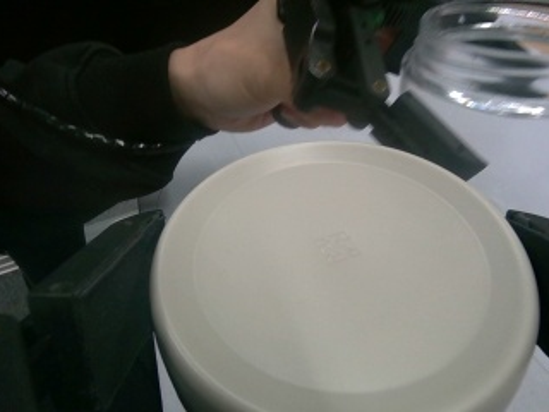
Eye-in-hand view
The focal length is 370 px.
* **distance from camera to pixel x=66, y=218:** 294 millimetres.
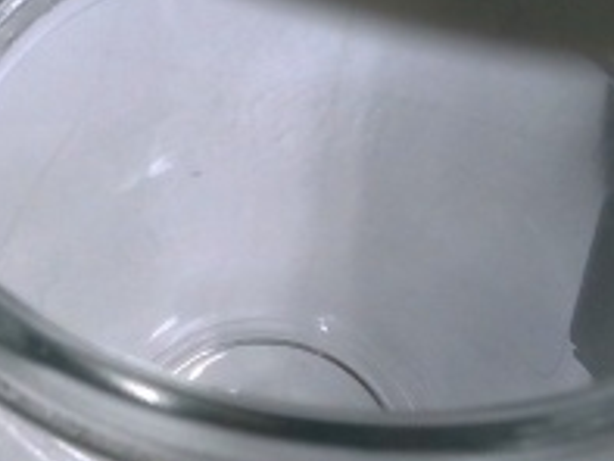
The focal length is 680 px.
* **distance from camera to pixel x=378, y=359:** 197 millimetres.
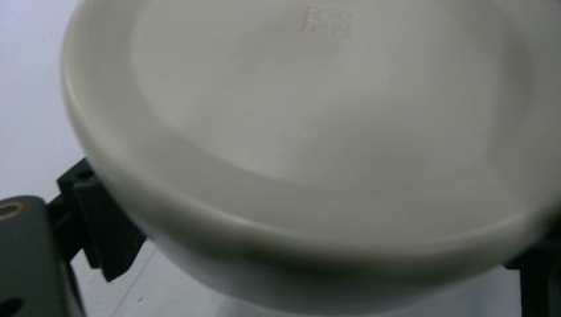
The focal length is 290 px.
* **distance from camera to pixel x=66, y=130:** 206 millimetres.
